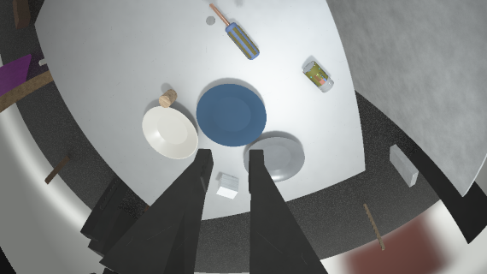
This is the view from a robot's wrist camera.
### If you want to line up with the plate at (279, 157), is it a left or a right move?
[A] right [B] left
A

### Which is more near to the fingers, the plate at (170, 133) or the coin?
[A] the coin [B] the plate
A

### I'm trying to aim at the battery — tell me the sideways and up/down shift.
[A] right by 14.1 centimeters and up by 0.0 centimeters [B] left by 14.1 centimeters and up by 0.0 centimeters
A

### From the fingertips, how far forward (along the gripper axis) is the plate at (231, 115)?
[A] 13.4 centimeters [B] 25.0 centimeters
B

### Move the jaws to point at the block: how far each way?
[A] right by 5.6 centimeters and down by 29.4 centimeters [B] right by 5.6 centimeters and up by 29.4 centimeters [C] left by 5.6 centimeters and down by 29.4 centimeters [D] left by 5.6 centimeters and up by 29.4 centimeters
C

